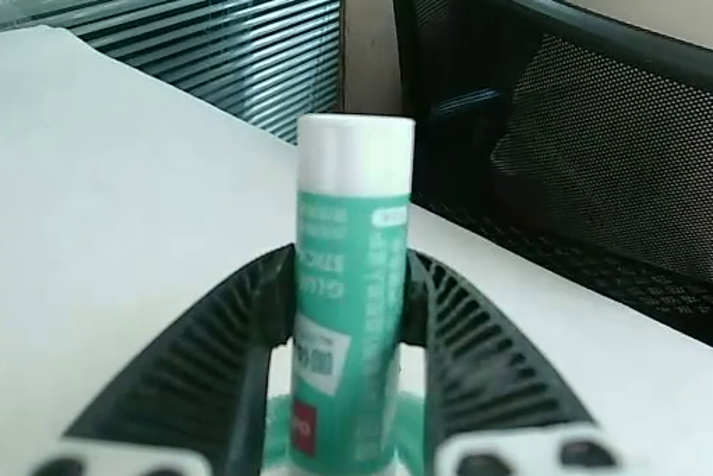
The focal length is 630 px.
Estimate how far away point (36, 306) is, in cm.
40.6
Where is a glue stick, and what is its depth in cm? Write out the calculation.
Location: (352, 198)
Endpoints: (296, 308), (402, 311)
Size in pixels = √((402 − 296)² + (311 − 308)²) = 106 px
Real size ≈ 2.1 cm
Distance from the camera = focal length × real size / size in pixels = 630 × 2.1 / 106 = 12.5 cm
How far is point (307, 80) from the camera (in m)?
1.138
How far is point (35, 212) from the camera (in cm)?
47.2
